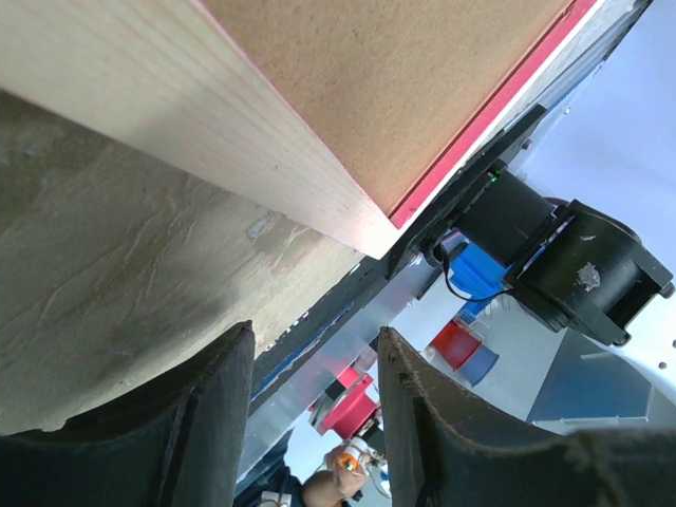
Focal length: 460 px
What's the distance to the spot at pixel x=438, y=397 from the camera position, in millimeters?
85 millimeters

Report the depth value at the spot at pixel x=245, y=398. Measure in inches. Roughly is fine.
5 inches

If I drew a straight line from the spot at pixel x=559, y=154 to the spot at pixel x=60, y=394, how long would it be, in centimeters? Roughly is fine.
68 centimeters

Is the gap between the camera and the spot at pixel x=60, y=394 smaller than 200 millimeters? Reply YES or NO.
YES

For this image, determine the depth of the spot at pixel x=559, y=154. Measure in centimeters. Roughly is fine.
64 centimeters

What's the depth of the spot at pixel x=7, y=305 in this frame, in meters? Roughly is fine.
0.07 meters

